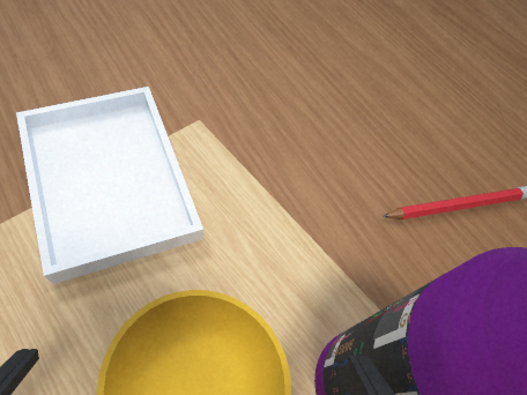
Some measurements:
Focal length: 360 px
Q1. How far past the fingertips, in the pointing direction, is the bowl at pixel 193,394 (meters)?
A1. 0.042

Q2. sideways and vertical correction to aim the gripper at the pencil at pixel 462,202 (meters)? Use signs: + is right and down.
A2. (0.166, -0.024)

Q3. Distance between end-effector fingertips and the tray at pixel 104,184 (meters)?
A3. 0.147

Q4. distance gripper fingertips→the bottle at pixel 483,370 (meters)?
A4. 0.081

